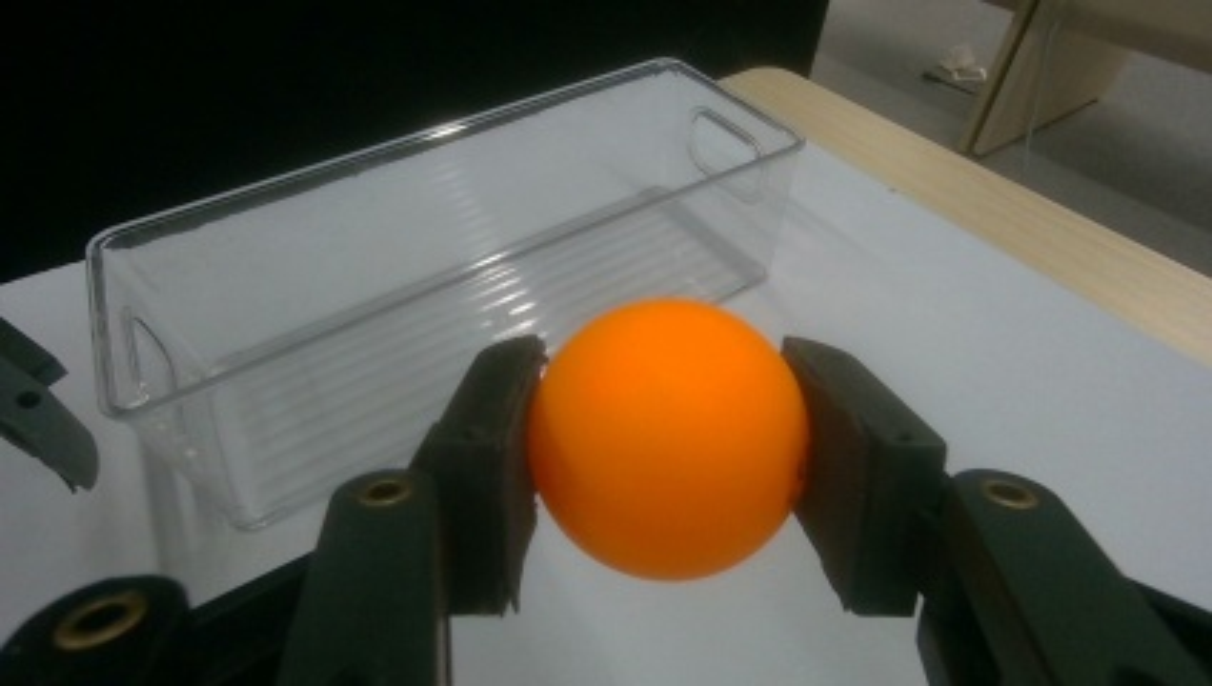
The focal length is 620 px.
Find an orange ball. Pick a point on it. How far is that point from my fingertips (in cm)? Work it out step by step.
Where the fingertips would meet: at (654, 379), depth ≈ 11.2 cm
Orange ball: at (667, 433), depth ≈ 7.2 cm
Ahead = object depth - fingertip depth = 7.2 - 11.2 = -4.0 cm
Right of the fingertips ≈ -0.2 cm
Down from the fingertips ≈ 0.4 cm
Total distance = √(ahead² + right² + down²) = √((-4.0)² + (-0.2)² + 0.4²) = 4.0 cm
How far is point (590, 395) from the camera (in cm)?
7.6
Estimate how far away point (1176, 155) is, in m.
1.626
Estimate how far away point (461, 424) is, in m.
0.073
